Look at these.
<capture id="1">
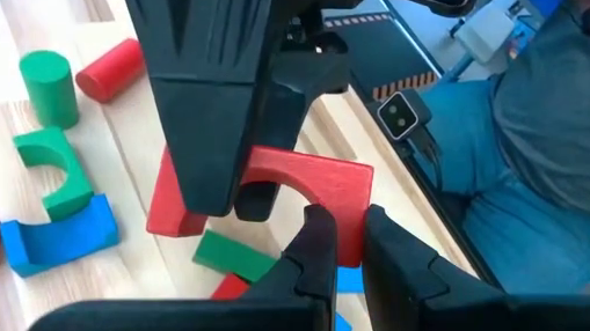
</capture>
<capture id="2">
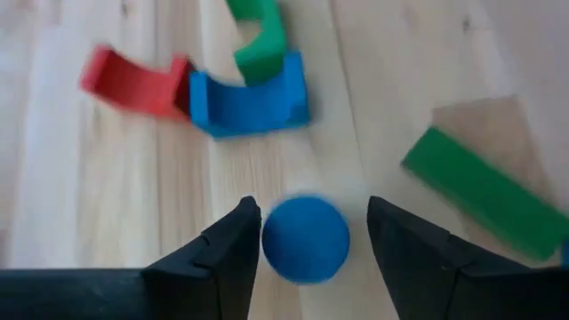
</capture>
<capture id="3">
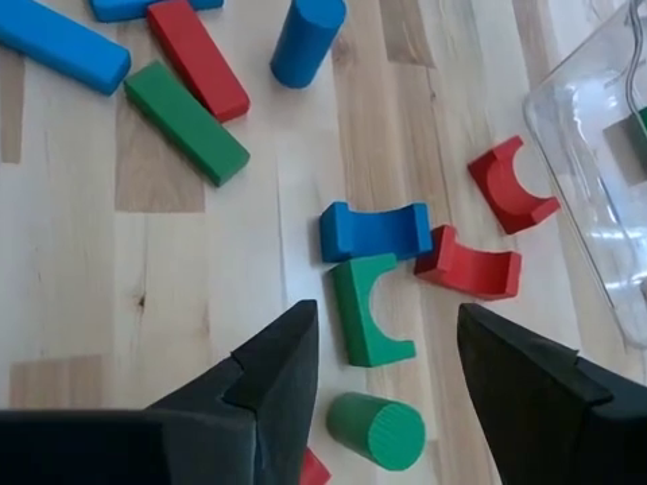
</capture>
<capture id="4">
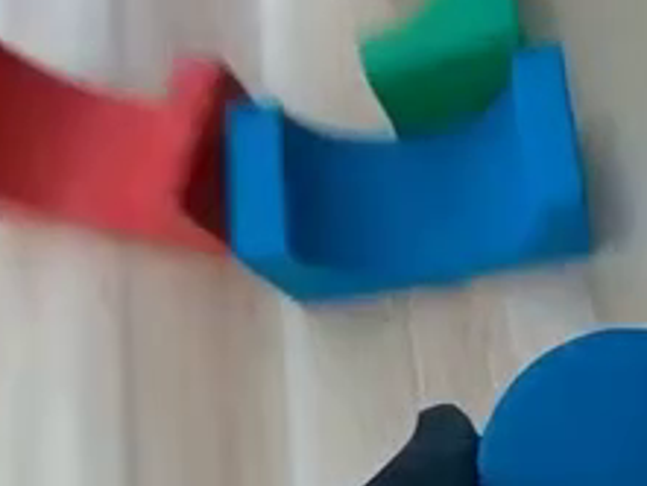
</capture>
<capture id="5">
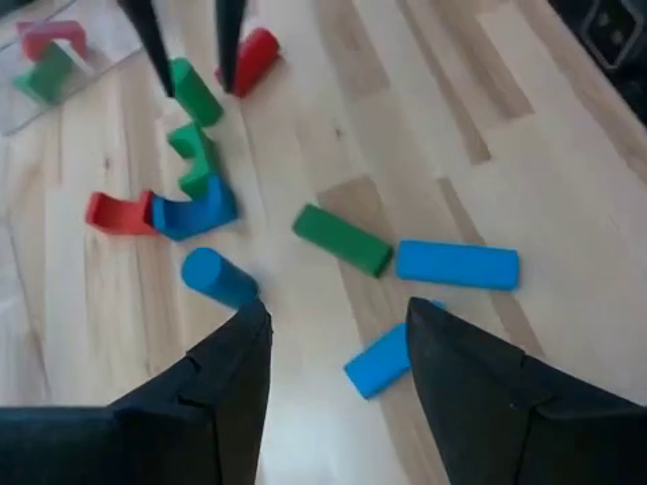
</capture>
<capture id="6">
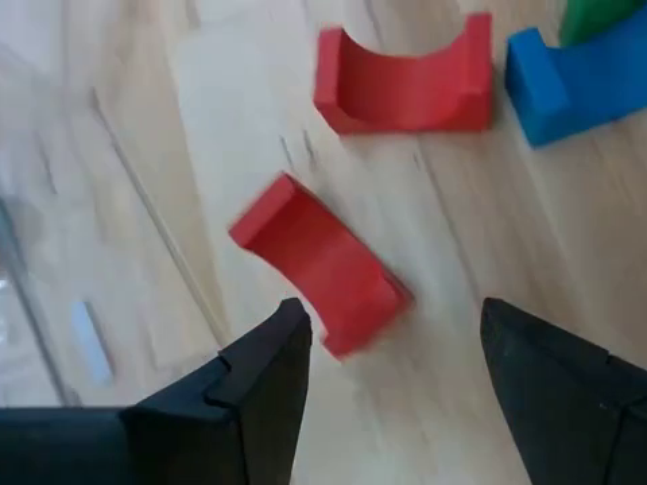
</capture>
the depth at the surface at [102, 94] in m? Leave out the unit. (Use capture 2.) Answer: 0.167
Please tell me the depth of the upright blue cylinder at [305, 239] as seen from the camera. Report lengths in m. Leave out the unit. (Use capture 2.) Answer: 0.094
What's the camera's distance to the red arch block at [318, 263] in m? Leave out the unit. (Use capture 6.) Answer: 0.162
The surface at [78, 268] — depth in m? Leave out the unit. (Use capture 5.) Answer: 0.380
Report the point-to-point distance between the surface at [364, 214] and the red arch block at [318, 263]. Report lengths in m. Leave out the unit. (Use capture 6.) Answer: 0.028
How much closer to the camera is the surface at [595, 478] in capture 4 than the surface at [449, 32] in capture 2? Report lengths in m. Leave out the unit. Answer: 0.086
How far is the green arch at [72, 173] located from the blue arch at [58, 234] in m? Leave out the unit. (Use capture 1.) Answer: 0.043
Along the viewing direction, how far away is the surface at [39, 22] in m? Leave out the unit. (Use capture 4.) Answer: 0.240
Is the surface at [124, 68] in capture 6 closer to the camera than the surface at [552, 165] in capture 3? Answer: yes
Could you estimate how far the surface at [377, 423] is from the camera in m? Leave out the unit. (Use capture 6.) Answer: 0.157
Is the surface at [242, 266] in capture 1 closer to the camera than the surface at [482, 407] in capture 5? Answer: no
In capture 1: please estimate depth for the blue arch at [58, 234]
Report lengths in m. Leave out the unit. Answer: 0.262
